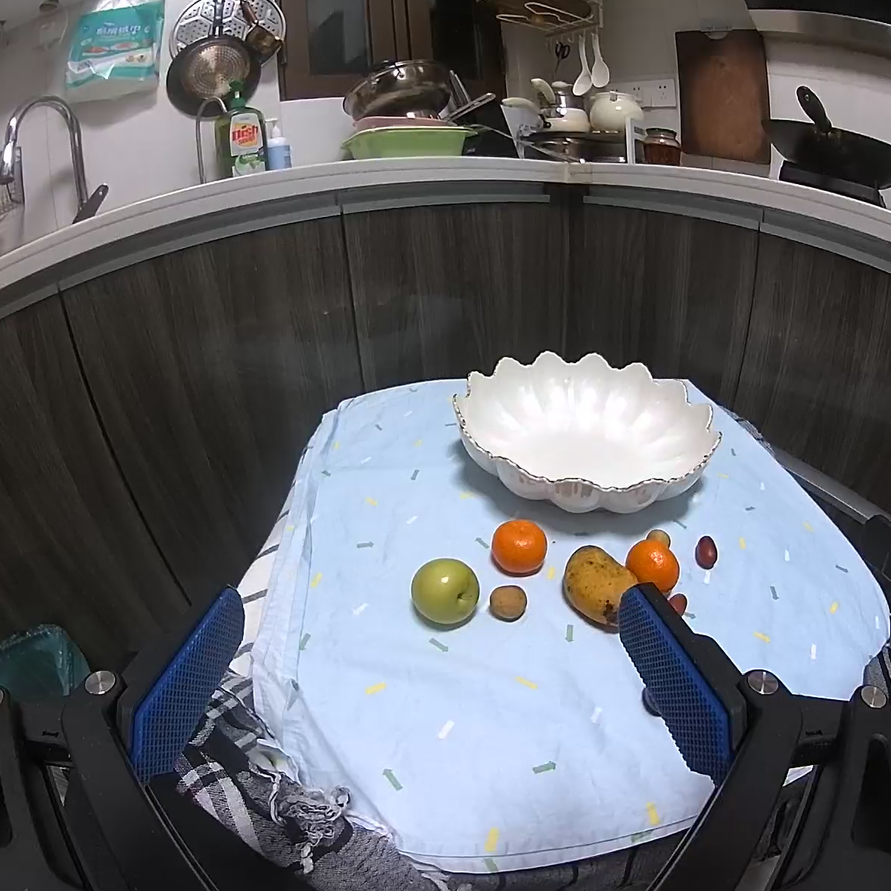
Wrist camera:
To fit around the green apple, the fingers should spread 47mm.
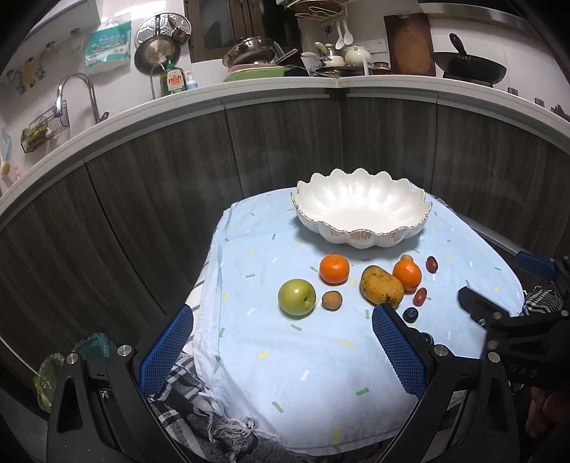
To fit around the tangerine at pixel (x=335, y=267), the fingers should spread 44mm.
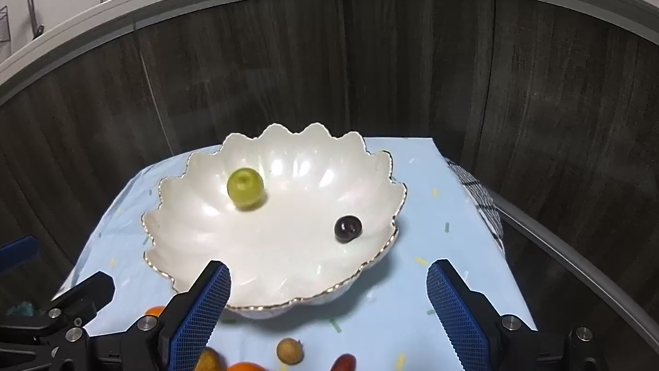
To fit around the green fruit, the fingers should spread 47mm.
